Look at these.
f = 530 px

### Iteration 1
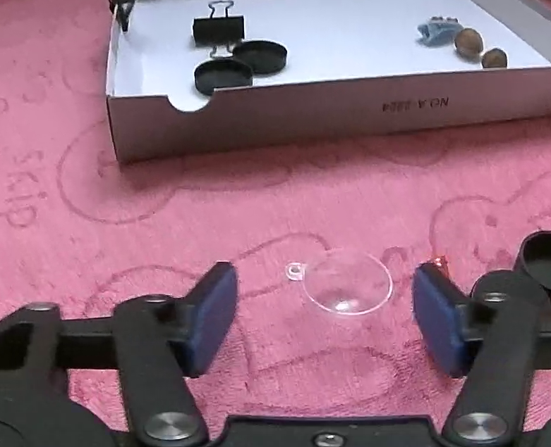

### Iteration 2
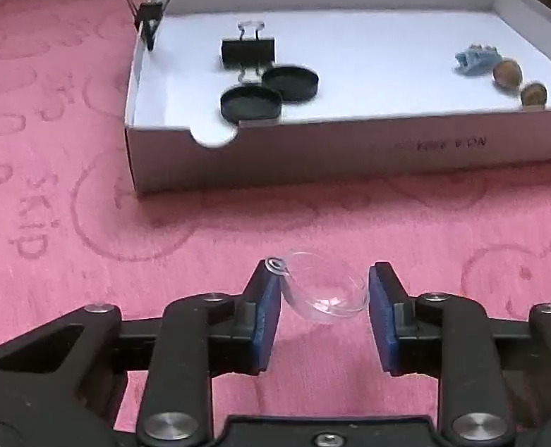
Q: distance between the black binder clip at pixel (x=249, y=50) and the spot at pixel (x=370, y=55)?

around 0.09 m

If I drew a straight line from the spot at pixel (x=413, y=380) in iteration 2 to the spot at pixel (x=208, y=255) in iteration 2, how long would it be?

around 0.09 m

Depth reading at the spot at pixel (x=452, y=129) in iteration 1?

around 0.27 m

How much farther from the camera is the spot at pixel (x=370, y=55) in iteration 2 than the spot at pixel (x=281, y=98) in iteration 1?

0.11 m

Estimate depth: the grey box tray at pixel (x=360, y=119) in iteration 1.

around 0.25 m

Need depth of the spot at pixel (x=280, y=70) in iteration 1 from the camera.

around 0.31 m

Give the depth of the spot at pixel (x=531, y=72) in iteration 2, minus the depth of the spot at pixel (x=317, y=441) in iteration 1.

0.28 m

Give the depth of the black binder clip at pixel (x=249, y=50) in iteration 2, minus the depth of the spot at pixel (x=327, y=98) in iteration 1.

0.07 m

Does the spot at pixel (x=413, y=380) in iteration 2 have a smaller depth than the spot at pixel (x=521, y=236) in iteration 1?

yes

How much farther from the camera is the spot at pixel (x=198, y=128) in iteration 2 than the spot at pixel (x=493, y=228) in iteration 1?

0.05 m

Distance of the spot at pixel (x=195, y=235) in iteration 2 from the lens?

around 0.22 m

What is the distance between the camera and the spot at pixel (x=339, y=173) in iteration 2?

around 0.24 m

